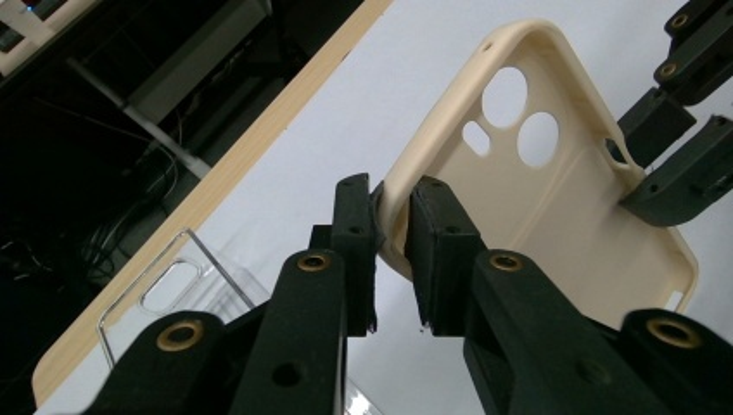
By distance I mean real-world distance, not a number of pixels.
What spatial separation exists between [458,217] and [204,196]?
446 millimetres

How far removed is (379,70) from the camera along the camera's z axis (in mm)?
431

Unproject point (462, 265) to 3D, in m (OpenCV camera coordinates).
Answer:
(0.021, 0.012, 0.081)

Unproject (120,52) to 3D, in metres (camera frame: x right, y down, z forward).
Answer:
(-0.945, -0.596, 1.429)

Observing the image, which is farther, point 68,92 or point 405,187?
point 68,92

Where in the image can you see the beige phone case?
(554, 199)

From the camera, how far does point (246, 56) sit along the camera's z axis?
1.109 m

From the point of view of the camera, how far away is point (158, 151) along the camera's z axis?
6.019ft

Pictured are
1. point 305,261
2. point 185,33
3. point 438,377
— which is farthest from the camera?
point 185,33

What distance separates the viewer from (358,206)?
9.6cm

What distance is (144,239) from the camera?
60.19 inches

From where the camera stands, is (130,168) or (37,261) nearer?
(37,261)

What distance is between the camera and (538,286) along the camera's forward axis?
67 millimetres

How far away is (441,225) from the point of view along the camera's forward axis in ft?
0.271

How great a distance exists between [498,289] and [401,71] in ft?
1.261

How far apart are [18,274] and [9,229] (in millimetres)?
214

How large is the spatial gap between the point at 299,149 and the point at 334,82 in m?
0.103

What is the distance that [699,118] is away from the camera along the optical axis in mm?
256
